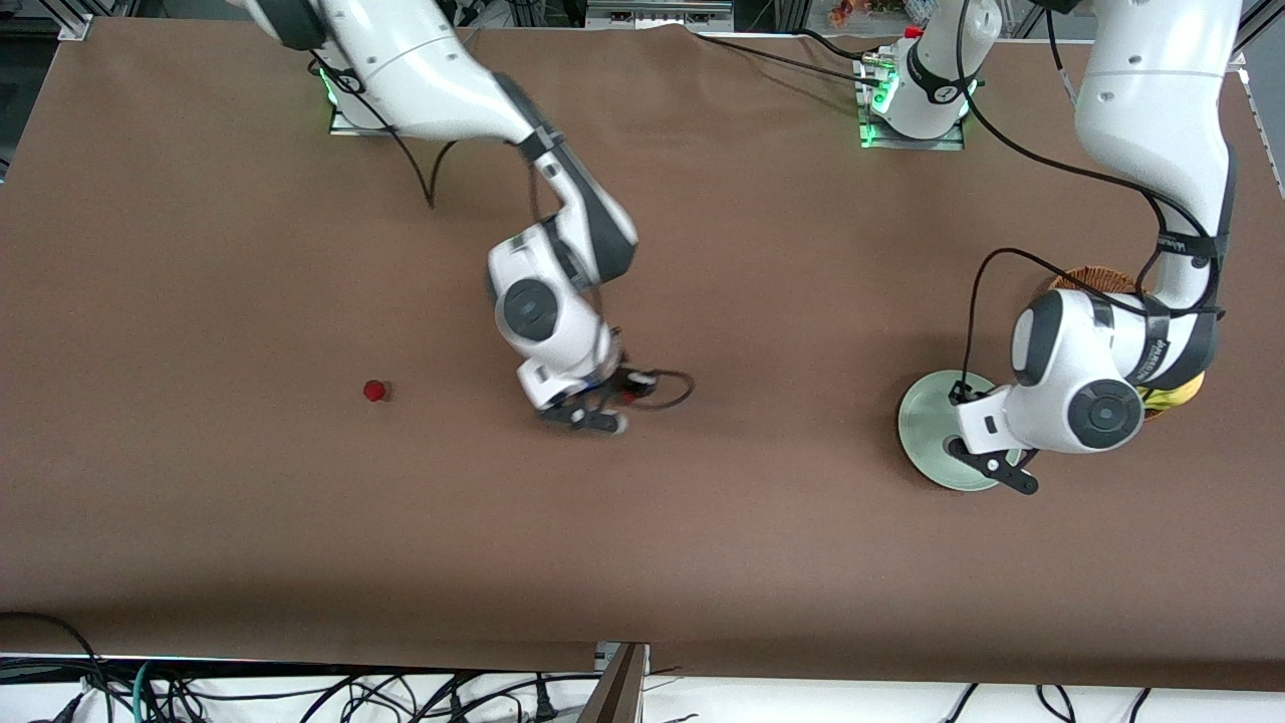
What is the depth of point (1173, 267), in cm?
68.0
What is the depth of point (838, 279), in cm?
115.7
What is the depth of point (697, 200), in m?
1.21
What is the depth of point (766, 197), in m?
1.21
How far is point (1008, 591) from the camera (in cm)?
99.4
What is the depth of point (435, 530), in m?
1.02
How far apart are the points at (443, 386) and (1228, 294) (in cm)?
137.6
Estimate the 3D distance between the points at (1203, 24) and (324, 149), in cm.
128.8
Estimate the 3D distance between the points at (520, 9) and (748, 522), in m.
1.80
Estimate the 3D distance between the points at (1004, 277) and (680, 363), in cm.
59.8
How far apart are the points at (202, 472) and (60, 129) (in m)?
0.78
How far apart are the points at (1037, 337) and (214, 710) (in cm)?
119.0
